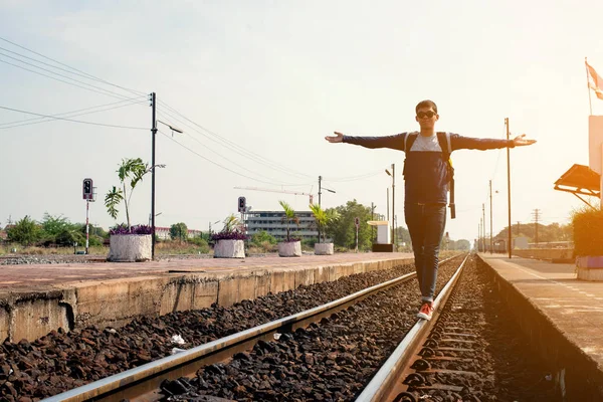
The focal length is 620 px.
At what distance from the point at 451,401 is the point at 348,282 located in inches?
399

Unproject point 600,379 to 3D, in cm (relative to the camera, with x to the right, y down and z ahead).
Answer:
(142, 85, 294)

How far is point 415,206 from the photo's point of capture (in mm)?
6164

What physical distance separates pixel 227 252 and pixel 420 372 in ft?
54.6

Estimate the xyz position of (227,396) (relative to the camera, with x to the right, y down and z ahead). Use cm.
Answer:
(-42, 110, 350)

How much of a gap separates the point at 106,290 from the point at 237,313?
6.40ft

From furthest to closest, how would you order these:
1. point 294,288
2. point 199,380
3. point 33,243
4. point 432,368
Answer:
point 33,243 → point 294,288 → point 432,368 → point 199,380

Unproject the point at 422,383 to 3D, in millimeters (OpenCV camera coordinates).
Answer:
(771, 1161, 3945)

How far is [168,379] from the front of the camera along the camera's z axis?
3.79m

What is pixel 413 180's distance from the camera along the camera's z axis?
242 inches

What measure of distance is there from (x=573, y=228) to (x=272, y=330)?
10124 millimetres

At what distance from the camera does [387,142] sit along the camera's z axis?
6.41m

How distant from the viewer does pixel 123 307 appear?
18.8 feet

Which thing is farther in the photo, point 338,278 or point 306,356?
point 338,278

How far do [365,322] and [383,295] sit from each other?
3.61 metres

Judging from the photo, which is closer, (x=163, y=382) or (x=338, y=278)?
(x=163, y=382)

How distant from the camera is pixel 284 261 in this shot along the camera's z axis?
17516 mm

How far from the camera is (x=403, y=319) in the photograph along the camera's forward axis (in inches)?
290

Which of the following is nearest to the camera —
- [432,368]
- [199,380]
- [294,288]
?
[199,380]

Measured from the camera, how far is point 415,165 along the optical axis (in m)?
6.13

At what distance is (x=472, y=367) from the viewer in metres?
4.53

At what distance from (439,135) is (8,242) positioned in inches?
2360

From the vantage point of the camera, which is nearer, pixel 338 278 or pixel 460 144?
pixel 460 144
